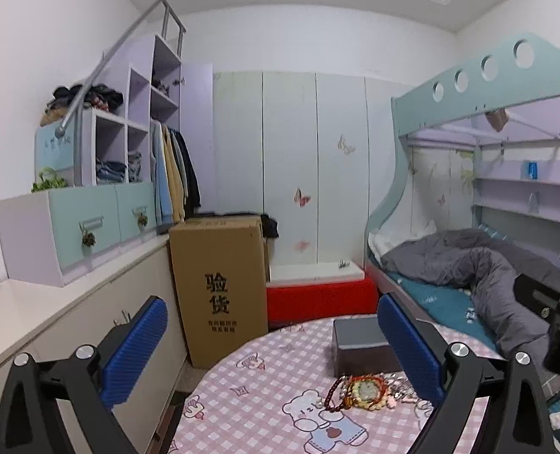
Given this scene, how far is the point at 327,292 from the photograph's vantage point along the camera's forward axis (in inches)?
63.81

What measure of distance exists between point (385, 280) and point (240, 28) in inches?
85.28

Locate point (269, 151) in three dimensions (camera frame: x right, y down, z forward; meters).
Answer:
(-0.074, -0.535, 1.806)

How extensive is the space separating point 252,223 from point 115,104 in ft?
2.771

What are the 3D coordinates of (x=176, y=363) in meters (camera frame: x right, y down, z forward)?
(-0.524, 0.703, 1.135)

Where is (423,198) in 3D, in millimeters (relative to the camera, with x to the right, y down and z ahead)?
(1175, -226, 1904)

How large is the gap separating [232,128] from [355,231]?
3.878 ft

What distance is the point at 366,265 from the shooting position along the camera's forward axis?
1920 millimetres

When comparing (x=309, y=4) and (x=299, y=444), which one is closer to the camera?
(x=299, y=444)

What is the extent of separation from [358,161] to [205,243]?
4.186 feet

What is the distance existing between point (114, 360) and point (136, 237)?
3.771 ft

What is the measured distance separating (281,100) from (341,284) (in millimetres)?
1346

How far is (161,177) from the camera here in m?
1.255

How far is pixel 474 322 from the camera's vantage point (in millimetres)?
849

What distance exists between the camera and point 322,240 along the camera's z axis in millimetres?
1937

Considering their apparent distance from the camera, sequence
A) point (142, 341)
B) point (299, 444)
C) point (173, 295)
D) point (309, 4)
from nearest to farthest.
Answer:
point (142, 341)
point (299, 444)
point (173, 295)
point (309, 4)

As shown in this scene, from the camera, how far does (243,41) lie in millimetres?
1654

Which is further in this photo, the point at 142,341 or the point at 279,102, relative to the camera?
the point at 279,102

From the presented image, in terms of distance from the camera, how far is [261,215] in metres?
1.625

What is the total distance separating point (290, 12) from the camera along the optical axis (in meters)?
1.623

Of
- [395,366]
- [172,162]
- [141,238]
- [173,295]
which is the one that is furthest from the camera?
[172,162]

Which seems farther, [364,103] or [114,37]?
[364,103]

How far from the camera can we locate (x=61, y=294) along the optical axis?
51.9cm
